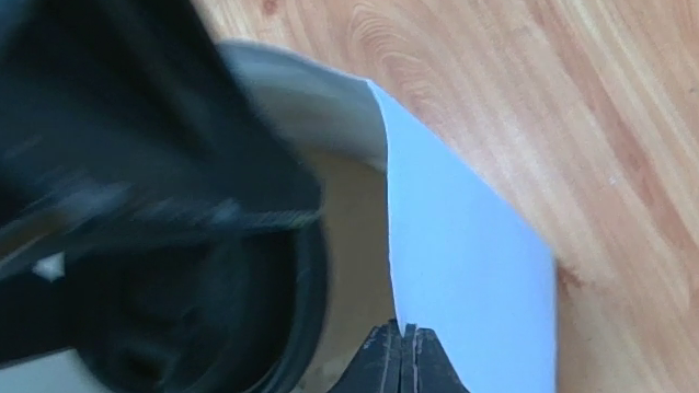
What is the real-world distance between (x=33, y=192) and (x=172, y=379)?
9.5 centimetres

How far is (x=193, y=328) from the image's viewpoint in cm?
17.3

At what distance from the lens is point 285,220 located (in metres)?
0.155

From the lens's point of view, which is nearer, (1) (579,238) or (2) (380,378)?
(2) (380,378)

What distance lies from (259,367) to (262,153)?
53 millimetres

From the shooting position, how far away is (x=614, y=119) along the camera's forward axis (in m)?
0.396

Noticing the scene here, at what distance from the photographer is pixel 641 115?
0.391m

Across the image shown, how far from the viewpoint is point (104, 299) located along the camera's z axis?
0.193 m

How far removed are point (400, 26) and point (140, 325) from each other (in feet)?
1.025

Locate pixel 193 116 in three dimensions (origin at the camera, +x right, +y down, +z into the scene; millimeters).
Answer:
(-29, -15, 135)

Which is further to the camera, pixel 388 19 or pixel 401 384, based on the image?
pixel 388 19

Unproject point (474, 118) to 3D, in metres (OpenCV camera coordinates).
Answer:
(0.076, -0.046, 0.425)

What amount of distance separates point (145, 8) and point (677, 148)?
12.95 inches

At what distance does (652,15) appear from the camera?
39.8 centimetres

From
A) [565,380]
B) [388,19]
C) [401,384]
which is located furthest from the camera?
[388,19]

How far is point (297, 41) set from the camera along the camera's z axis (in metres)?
0.475

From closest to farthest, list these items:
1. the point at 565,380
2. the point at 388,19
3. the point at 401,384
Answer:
the point at 401,384 < the point at 565,380 < the point at 388,19

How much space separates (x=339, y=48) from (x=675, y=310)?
0.258m

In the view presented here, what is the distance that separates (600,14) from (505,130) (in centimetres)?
8.5

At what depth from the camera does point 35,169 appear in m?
0.092

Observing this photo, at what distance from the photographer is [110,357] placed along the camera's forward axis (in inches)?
7.51

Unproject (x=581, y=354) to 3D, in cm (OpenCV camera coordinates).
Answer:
(13.0, 8.8, 38.1)

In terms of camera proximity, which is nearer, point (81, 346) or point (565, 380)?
point (81, 346)
